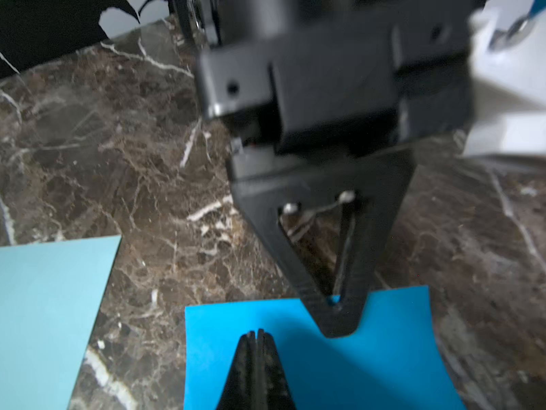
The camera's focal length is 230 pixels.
The blue paper located at (336,369) sits 106 millimeters from the camera.
The spot at pixel (419,214) lies at roughly 158 millimeters from the camera.
Ranking the spot at pixel (221,152) and the spot at pixel (109,117) by depth, the farther comes out as the spot at pixel (109,117).
Seen from the camera, the spot at pixel (90,38) lies at a depth of 404 millimeters.
From the viewpoint of this photo, the spot at pixel (202,374) is 104 millimeters away.
In this photo, of the spot at pixel (119,167) and the spot at pixel (119,63), the one closer to the camera is the spot at pixel (119,167).
